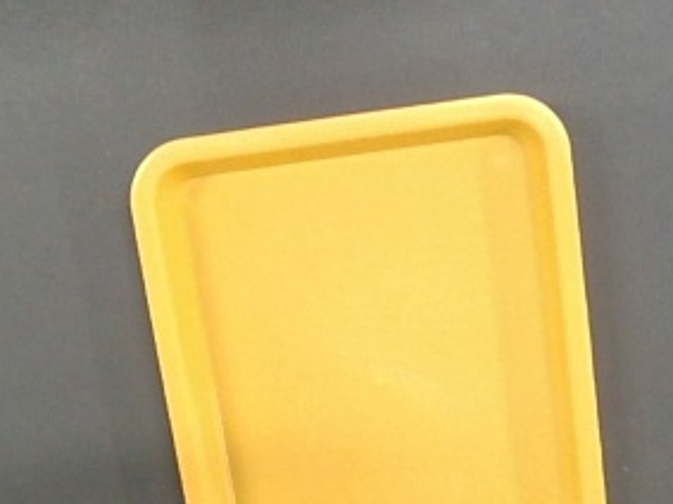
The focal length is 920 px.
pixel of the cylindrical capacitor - Not in the image.
pixel of the shallow yellow plastic tray - (555,198)
pixel (117,383) observed depth - 61 cm.
